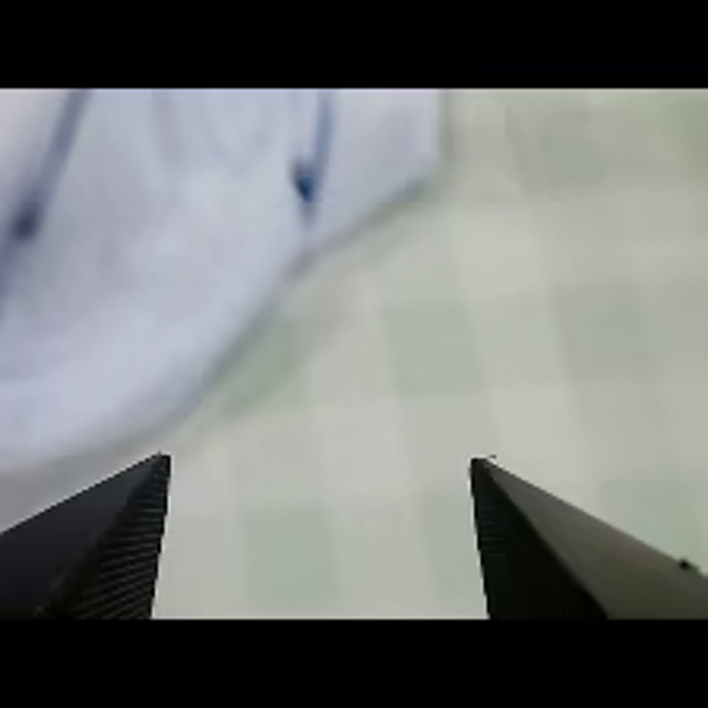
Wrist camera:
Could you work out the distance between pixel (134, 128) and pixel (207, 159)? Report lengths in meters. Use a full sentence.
The real-world distance between pixel (134, 128) and pixel (207, 159) is approximately 0.036 metres.
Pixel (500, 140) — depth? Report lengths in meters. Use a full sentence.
Pixel (500, 140) sits 0.351 metres from the camera.
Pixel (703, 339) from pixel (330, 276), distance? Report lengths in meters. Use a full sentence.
In the real scene, pixel (703, 339) and pixel (330, 276) are separated by 0.168 metres, point to point.
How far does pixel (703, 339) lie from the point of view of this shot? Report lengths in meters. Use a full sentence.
In camera coordinates, pixel (703, 339) has a depth of 0.335 metres.
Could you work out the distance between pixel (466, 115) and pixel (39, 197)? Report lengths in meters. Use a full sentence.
The 3D distance between pixel (466, 115) and pixel (39, 197) comes to 0.197 metres.
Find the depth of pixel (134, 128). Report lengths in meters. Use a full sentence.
Looking through the camera, pixel (134, 128) is about 0.345 metres away.
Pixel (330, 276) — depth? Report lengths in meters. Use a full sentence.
The camera depth at pixel (330, 276) is 0.344 metres.
